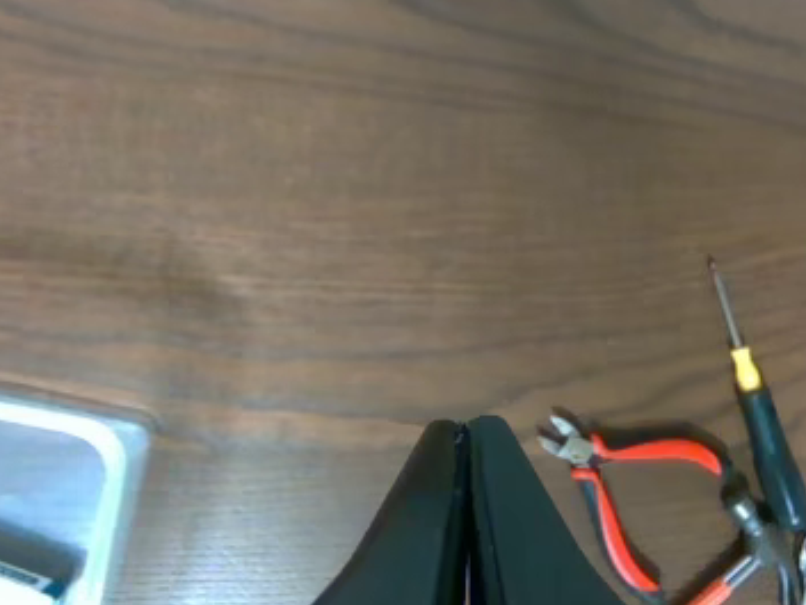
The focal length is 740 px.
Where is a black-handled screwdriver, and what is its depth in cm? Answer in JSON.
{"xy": [784, 485], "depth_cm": 40.1}
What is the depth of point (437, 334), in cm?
40.1
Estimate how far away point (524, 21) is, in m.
0.444
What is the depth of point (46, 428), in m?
0.361
